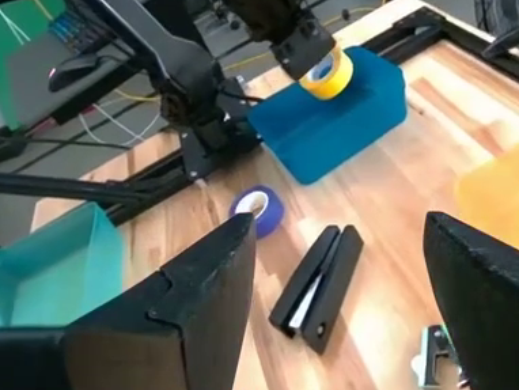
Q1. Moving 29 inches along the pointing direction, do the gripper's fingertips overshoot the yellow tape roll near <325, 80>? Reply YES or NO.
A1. YES.

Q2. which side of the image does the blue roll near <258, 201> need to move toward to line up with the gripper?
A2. Right.

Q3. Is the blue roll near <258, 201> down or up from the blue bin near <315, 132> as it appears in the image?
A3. Down.

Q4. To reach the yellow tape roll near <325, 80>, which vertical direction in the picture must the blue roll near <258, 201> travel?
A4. Up.

